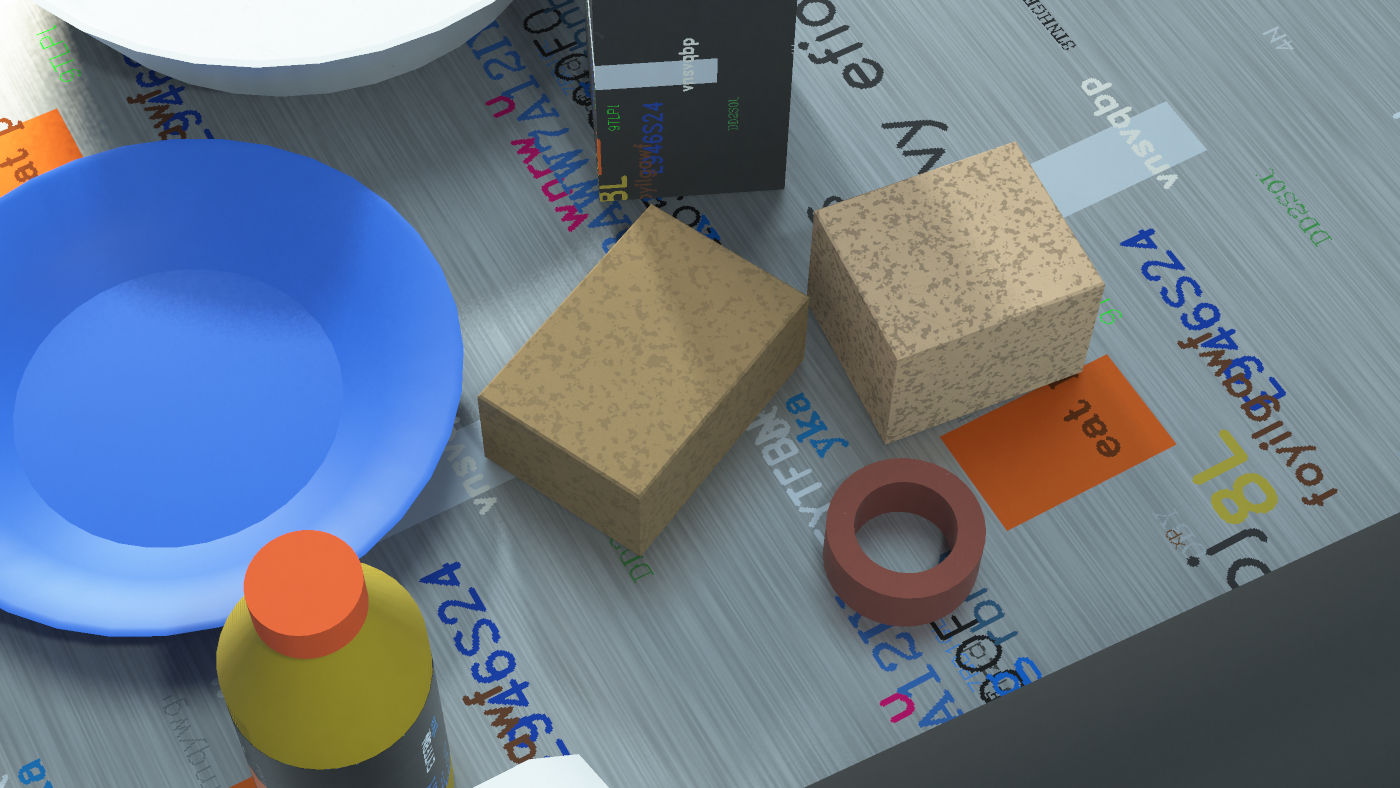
<question>How far would I have to move to get from the bottle seen at (331, 673) to the box seen at (952, 291) in a straight line?
A) 242 mm B) 112 mm</question>
<answer>A) 242 mm</answer>
<question>Estimate depth: the point at (1393, 49).
A) 877 mm B) 112 mm C) 441 mm D) 222 mm</question>
<answer>A) 877 mm</answer>
<question>Find the distance between the box seen at (952, 291) and the camera.
A) 756 mm B) 2499 mm C) 1374 mm D) 416 mm</question>
<answer>A) 756 mm</answer>
<question>Let me know whether the bottle seen at (331, 673) is farther from the camera than 1000 mm.
A) No B) Yes</question>
<answer>A) No</answer>
<question>Under 400 mm from the camera, the point at (767, 50)?
A) Yes B) No</question>
<answer>B) No</answer>
